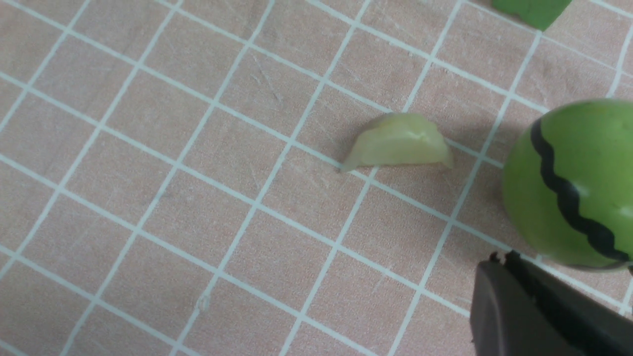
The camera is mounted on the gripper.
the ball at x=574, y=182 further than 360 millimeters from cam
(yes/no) no
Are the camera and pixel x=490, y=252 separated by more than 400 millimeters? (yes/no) no
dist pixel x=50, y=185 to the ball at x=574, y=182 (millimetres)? 252 millimeters
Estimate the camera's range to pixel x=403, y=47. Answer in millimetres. 260 millimeters
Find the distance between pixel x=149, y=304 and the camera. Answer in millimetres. 228 millimeters
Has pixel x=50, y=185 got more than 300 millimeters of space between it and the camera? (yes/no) no
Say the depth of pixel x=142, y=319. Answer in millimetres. 227 millimeters
